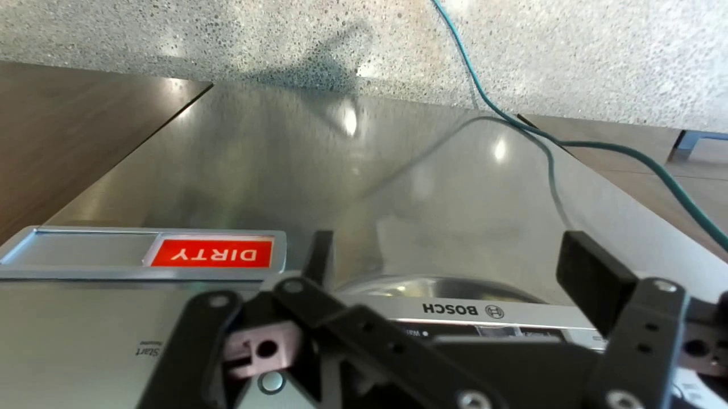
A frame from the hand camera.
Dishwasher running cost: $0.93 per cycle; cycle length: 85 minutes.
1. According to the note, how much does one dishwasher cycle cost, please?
$0.93 per cycle
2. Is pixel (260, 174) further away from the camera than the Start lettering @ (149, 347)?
Yes
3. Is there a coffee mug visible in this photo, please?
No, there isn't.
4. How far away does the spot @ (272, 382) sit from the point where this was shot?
0.203 meters
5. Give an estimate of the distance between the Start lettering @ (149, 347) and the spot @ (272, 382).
0.067 meters
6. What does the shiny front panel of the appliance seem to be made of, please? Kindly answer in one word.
Metal
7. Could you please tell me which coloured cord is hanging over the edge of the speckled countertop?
The teal cable
